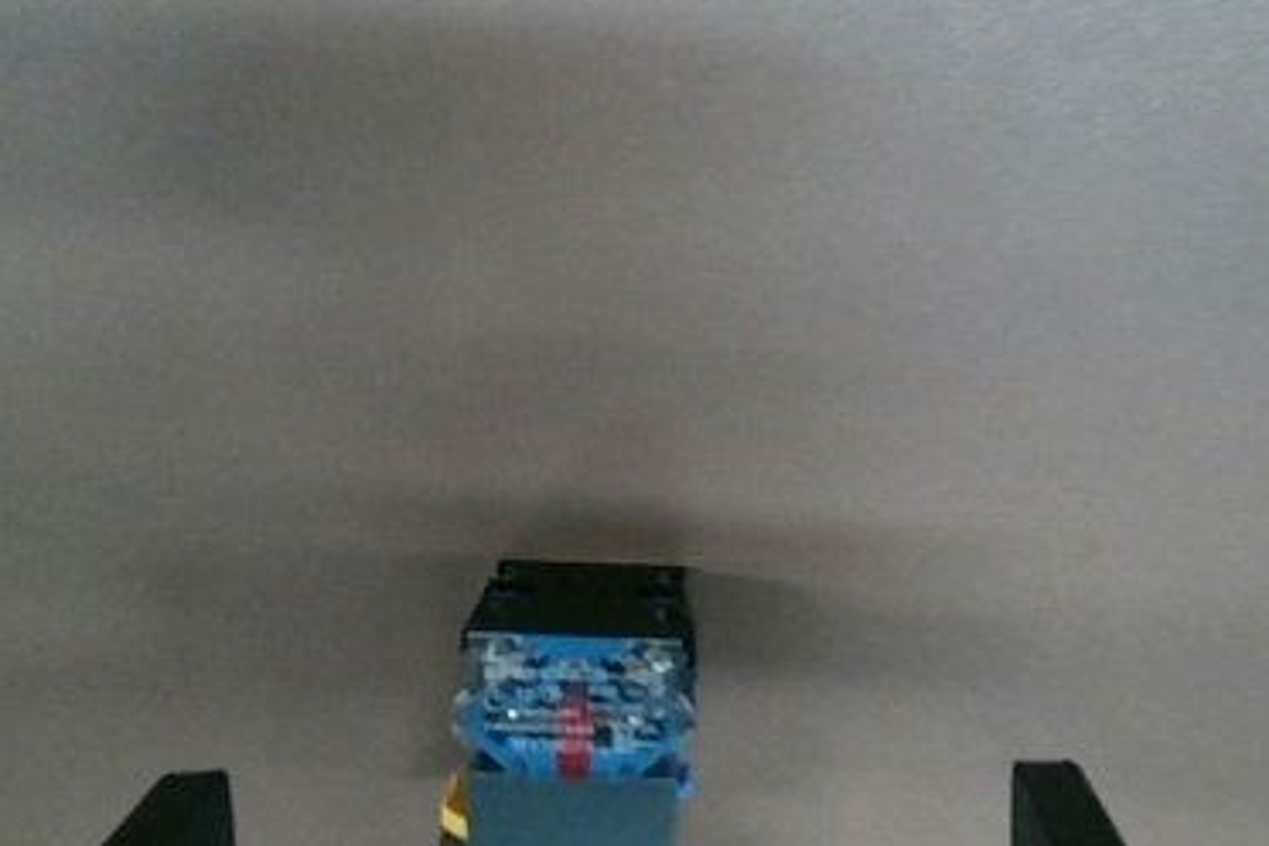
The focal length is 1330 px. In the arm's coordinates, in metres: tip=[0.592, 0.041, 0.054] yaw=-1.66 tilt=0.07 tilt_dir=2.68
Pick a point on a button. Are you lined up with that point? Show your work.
Button: at (574, 834)
Where the gripper would land: (641, 672)
Offset right in the image ≈ -0.011 m
Offset up in the image ≈ -0.025 m
Image right, in the arm's axes = (cos(yaw), sin(yaw)) = (cos(-1.66), sin(-1.66)) = (-0.089, -0.996)
Image up, in the arm's axes = (-sin(yaw), cos(yaw)) = (0.996, -0.089)
Move = offset right × image right + offset up × image up = -0.011 × (-0.089, -0.996) + (-0.025) × (0.996, -0.089) = (-0.024, 0.013) m
Goal = tip + move = (0.592, 0.041) + (-0.024, 0.013) = (0.568, 0.054) m
Distance to move = √((-0.024)² + 0.013²) = 0.027 m
Lined up (within 0.02 m)? 0.027 ≥ 0.02, so no
